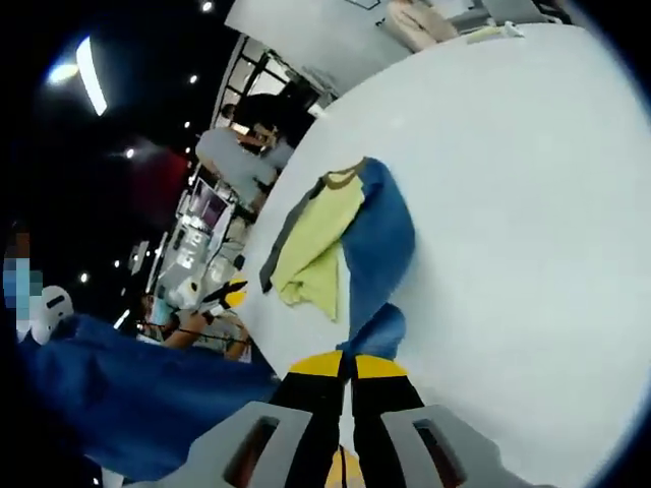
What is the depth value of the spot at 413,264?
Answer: 25.1 cm
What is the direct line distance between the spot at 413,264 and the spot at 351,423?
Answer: 21.4 cm
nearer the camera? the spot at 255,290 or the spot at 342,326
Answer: the spot at 342,326
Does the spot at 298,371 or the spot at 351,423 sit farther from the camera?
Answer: the spot at 351,423
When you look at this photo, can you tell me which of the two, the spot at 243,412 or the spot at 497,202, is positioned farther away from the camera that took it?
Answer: the spot at 497,202
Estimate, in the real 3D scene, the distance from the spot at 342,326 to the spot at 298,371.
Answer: 22.1 cm
